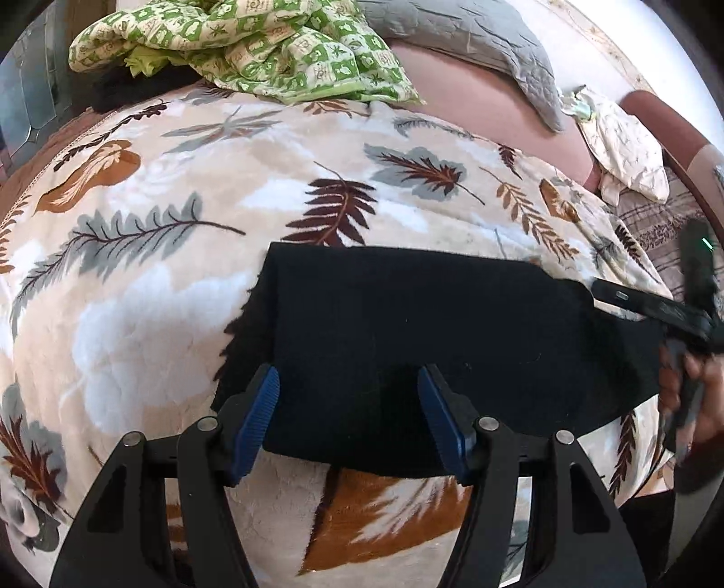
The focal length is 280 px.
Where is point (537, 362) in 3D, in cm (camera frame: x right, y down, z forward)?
(12.9, 4.6, 15.3)

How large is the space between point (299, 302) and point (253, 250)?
0.055 meters

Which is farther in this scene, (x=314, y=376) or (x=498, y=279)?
(x=498, y=279)

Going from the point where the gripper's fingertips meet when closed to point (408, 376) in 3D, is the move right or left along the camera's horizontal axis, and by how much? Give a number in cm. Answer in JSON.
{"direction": "right", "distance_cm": 3.2}

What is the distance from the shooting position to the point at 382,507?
11.3 centimetres

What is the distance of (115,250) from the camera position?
5.81 inches

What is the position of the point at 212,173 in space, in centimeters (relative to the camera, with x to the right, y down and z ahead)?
(-10.9, -9.9, 19.1)

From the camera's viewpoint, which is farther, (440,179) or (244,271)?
(440,179)

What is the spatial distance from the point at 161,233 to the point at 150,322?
0.229 ft

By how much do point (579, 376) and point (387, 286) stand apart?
6.64 inches

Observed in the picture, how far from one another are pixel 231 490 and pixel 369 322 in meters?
0.117

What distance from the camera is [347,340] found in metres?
0.146

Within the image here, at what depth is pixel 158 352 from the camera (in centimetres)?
12.5

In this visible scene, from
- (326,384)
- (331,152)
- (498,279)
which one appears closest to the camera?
(326,384)

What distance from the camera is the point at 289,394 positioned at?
128 mm

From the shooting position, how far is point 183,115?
0.933 feet

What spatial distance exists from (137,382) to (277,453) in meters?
0.084

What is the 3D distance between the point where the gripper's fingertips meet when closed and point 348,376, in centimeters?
0.8

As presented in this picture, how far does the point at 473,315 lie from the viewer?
162mm

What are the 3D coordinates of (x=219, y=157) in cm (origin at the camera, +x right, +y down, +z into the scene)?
(-10.9, -11.7, 19.8)

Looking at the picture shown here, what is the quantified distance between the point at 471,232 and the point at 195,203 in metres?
0.249

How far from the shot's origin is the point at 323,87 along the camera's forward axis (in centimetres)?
33.5

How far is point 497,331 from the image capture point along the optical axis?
0.525ft

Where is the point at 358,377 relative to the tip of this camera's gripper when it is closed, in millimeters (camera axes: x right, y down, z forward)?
(6, 7, 6)

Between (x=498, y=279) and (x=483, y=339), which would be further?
(x=498, y=279)

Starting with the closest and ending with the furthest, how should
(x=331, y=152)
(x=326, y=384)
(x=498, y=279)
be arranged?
(x=326, y=384)
(x=498, y=279)
(x=331, y=152)

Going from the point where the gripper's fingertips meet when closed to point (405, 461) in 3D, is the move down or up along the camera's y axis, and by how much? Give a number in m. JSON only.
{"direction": "down", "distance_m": 0.050}
